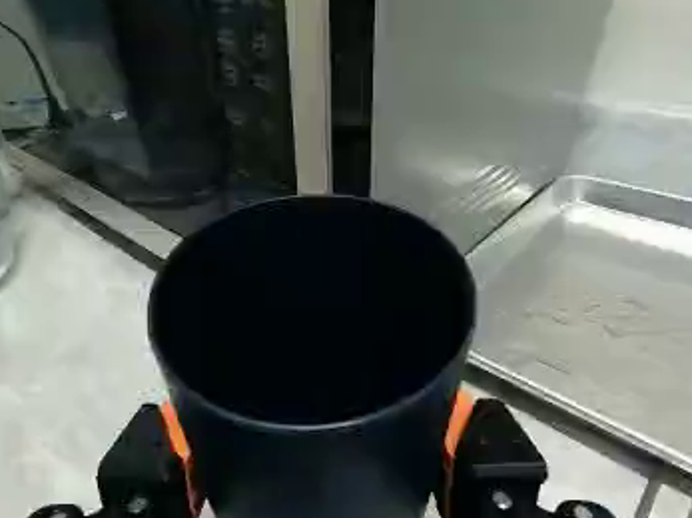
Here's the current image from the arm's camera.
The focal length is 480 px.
As far as I can tell, the tray seen at (655, 335) is 347 mm from the camera.
How much farther the microwave seen at (90, 36) is than point (288, 132) from the camera: 88 mm.
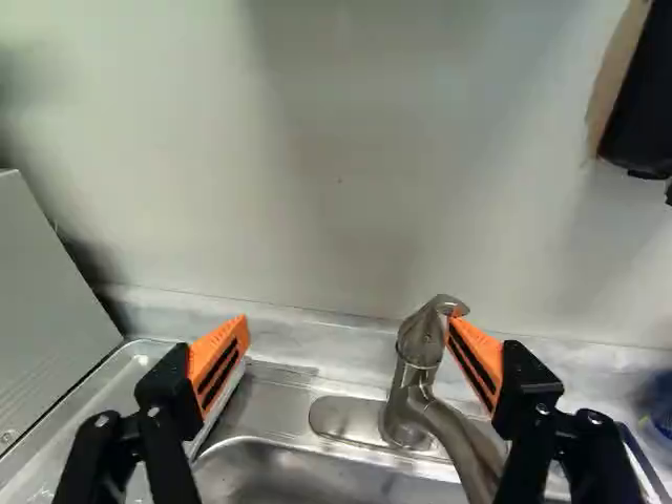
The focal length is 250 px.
As far as I can tell, the faucet seen at (407, 405) is 266 mm from the camera.
How much farther point (605, 86) is than point (601, 452) from the camera: 123 mm.
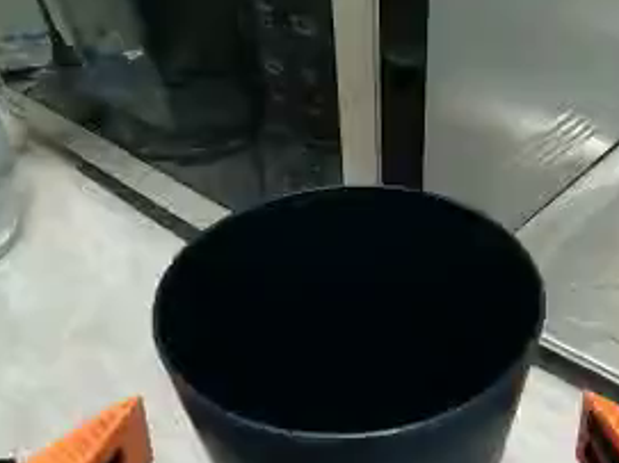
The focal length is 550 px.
As far as I can tell, point (407, 457) is 94 mm from the camera.
How much farther the pale counter seen at (99, 322) is than point (487, 142) from the camera: 95 mm.
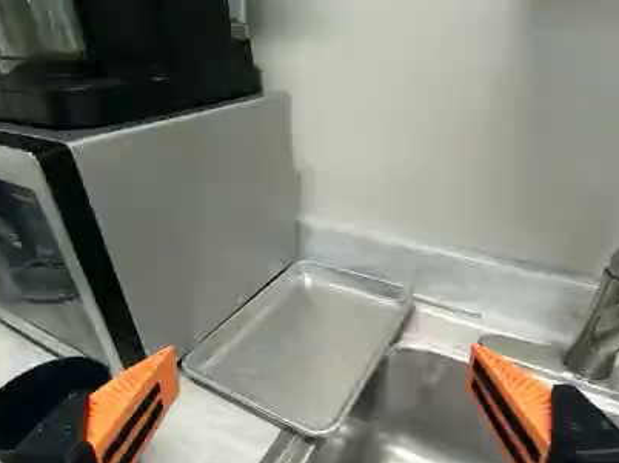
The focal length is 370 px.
As far as I can tell, the pale worktop seen at (205, 454) is 389 mm from the camera.
How much farther point (353, 325) is than point (33, 306) from the camera: 105 mm.
